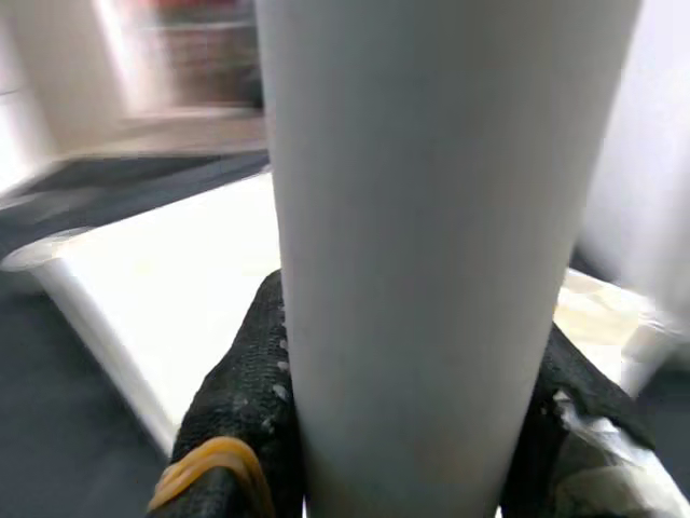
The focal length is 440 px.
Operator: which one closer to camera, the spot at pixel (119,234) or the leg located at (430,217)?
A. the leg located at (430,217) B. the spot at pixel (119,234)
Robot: A.
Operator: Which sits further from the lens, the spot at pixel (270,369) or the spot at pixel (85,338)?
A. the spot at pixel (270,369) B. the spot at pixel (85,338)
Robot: B.
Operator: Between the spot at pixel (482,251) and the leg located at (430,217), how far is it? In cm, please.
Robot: 0.8cm
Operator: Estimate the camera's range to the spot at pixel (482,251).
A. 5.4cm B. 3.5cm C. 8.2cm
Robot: A.
